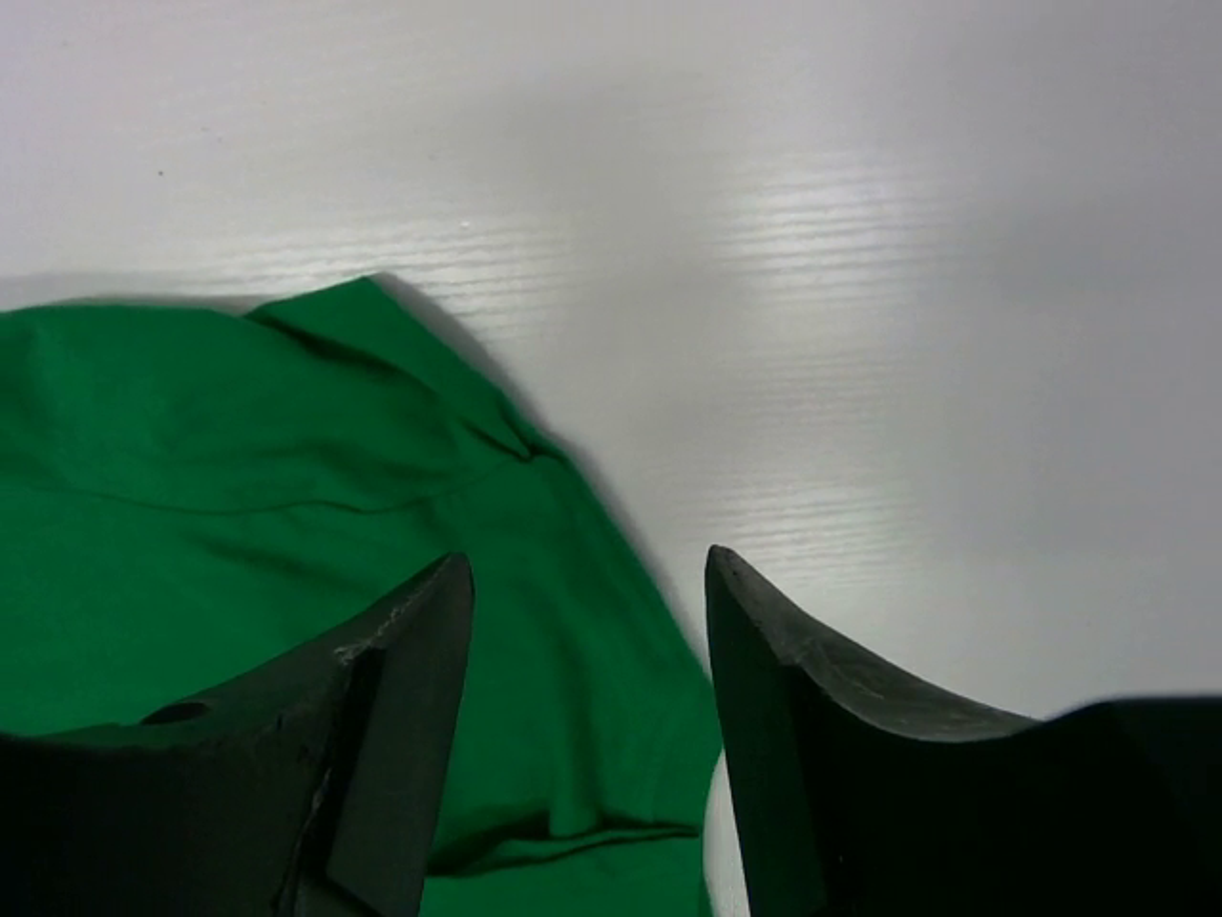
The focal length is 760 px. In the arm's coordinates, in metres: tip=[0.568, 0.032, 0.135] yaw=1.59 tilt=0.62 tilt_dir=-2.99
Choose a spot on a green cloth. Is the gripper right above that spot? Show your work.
Green cloth: pixel (222, 482)
Going straight down, the gripper lands at: (628, 448)
Gap right in the picture ≈ -0.134 m
Gap up in the picture ≈ -0.010 m
Picture right, in the arm's axes = (cos(yaw), sin(yaw)) = (cos(1.59), sin(1.59)) = (-0.019, 1.000)
Picture up, in the arm's axes = (-sin(yaw), cos(yaw)) = (-1.000, -0.019)
Move = gap right × picture right + gap up × picture up = -0.134 × (-0.019, 1.000) + (-0.010) × (-1.000, -0.019) = (0.013, -0.134) m
Goal = tip + move = (0.568, 0.032) + (0.013, -0.134) = (0.581, -0.102) m
Distance to move = √(0.013² + (-0.134)²) = 0.135 m
Lined up (within 0.02 m)? 0.135 ≥ 0.02, so no
